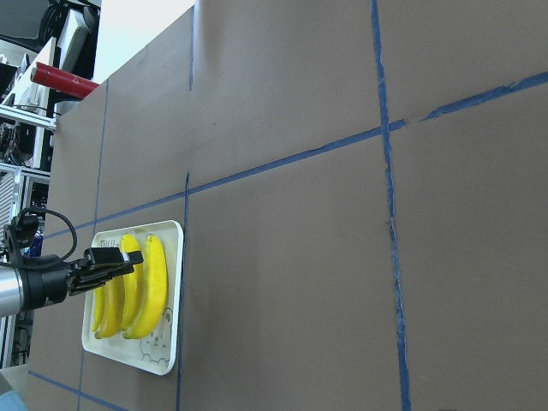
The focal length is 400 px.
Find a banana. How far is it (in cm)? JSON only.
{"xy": [155, 270], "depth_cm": 70.7}
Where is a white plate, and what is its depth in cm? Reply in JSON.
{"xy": [152, 353], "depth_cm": 71.6}
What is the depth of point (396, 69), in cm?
45.7
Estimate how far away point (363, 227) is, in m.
0.45
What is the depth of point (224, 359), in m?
0.58
